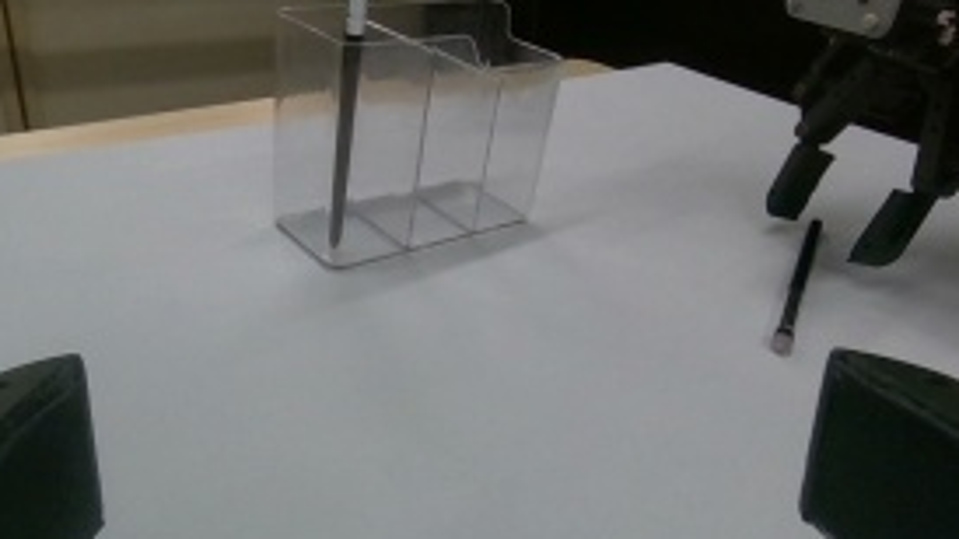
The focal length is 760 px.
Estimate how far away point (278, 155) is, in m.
0.35
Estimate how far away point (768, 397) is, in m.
0.29
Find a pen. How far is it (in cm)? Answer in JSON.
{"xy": [785, 337], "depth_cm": 32.0}
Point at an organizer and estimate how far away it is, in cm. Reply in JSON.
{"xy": [453, 110], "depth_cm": 33.2}
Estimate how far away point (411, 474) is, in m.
0.24
